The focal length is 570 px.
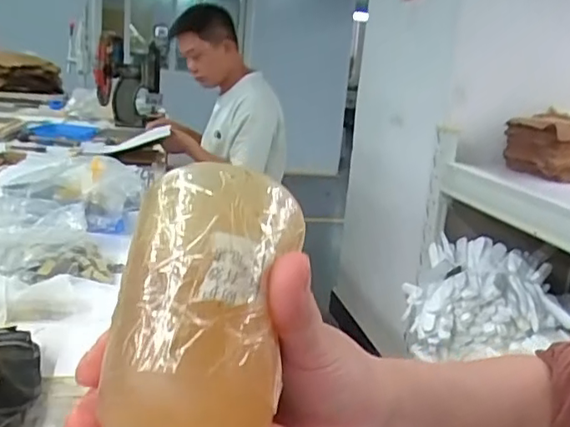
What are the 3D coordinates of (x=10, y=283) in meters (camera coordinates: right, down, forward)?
(-0.355, 0.091, 0.763)

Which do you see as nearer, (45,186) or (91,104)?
(45,186)

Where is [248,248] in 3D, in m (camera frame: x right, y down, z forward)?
(-0.012, 0.012, 0.192)

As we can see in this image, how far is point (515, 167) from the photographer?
1652 mm

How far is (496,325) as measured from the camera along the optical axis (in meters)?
1.516

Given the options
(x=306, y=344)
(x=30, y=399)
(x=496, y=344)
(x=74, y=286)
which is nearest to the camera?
(x=306, y=344)

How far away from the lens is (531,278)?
1.627m

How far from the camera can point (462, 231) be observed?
1.788 meters

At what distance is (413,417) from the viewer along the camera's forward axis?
271 mm

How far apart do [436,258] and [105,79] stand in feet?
5.258

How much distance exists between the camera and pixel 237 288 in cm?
18.4

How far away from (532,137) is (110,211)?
113.7 cm

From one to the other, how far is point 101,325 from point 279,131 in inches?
58.41

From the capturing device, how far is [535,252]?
184.8 centimetres

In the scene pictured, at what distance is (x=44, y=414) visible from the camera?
557 mm

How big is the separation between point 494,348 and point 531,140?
0.584 meters

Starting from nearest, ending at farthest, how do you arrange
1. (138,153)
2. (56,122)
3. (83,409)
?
(83,409), (138,153), (56,122)

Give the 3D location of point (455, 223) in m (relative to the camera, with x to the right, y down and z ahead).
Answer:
(0.539, 0.033, 1.784)

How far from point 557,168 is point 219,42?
1.233 m

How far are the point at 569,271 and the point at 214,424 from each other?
79.95 inches

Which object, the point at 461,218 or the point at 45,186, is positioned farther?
the point at 461,218

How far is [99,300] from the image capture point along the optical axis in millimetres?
786

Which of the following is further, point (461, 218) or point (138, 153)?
point (138, 153)
